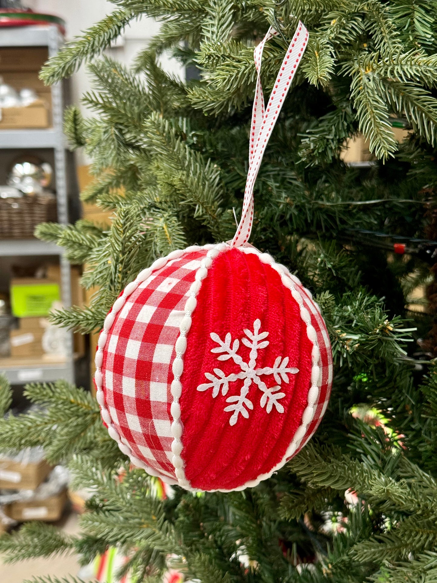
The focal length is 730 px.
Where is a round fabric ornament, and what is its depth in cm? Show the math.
Pixel: (217, 348)
Edges: (186, 488), (301, 26)
Size in the image = √((301 − 186)² + (488 − 26)²) = 476 px
Actual size ≈ 19.5 cm
Depth = focal length × actual size ÷ size in the image = 730 × 19.5 ÷ 476 = 29.9 cm
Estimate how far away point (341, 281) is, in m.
0.371
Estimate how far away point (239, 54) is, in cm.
34.6
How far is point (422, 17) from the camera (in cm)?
32.5
